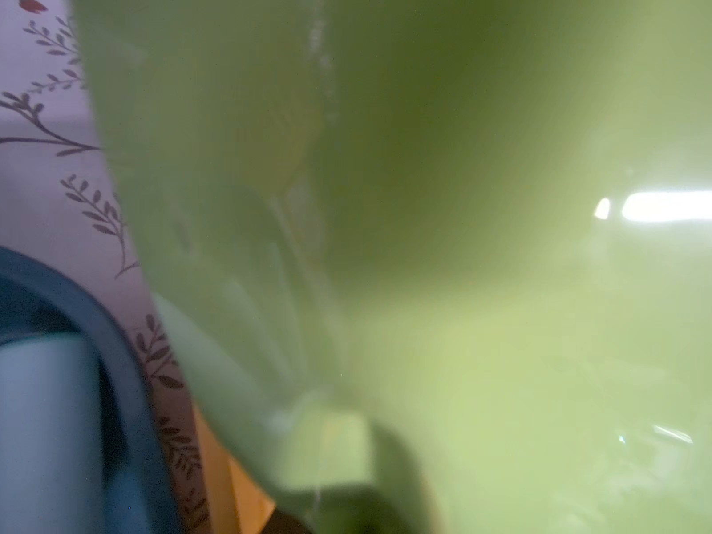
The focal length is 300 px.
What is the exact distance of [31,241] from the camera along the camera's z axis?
0.12m

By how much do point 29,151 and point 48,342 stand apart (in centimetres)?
8.5

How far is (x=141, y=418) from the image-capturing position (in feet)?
0.24

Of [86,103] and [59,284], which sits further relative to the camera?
[86,103]

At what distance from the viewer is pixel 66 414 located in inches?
3.87

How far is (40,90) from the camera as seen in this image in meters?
0.14

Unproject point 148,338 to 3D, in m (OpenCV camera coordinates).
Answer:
(-0.089, 0.029, 0.130)

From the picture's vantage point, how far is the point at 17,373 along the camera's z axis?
96 millimetres

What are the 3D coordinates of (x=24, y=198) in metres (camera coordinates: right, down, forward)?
(-0.137, -0.027, 0.127)

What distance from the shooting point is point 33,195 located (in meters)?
0.13

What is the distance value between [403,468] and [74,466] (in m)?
0.11

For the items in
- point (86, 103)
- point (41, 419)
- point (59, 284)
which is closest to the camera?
point (59, 284)

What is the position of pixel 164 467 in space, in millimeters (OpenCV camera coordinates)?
(-46, 45, 74)

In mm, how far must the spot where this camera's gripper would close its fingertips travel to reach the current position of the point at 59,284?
89

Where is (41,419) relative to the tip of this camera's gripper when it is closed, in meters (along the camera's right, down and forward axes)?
(-0.100, -0.006, 0.000)

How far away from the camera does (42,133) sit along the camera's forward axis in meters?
0.13

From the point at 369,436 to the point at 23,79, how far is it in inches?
7.86

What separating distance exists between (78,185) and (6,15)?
80mm

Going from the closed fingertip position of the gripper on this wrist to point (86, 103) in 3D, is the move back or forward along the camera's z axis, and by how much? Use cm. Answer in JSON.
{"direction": "forward", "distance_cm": 4.7}

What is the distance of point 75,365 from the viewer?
10.3 cm

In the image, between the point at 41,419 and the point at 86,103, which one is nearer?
the point at 41,419

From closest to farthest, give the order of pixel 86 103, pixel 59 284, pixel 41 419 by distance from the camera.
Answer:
pixel 59 284
pixel 41 419
pixel 86 103

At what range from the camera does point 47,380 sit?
98 millimetres

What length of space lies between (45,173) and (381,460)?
17.2cm

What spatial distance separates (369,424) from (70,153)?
0.17m
